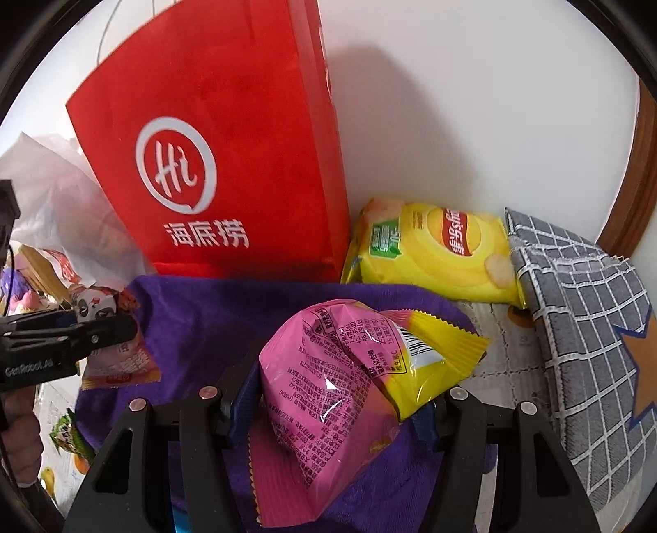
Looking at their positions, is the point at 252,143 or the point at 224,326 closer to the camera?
the point at 252,143

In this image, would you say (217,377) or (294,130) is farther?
(217,377)

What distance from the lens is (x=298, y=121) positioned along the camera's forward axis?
0.116 metres

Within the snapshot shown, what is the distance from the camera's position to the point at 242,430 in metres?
0.069

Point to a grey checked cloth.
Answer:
(583, 312)

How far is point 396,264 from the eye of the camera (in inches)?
8.34

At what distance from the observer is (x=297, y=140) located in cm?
12.5

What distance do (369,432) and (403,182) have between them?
0.264 m

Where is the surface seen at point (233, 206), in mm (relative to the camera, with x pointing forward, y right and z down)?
(167, -71, -52)

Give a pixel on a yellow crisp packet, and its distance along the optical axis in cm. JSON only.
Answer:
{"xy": [431, 254], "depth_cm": 21.4}

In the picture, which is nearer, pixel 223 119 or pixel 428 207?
pixel 223 119

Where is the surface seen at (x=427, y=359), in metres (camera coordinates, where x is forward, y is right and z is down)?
(0.076, 0.031, 0.026)

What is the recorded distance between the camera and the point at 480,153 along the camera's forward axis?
0.732ft

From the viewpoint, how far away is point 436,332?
0.277 ft

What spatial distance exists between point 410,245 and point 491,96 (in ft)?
0.630

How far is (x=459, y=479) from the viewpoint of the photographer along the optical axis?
0.039m

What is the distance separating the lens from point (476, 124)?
0.201 meters

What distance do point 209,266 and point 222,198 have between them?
8.9 centimetres

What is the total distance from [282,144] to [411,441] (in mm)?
192
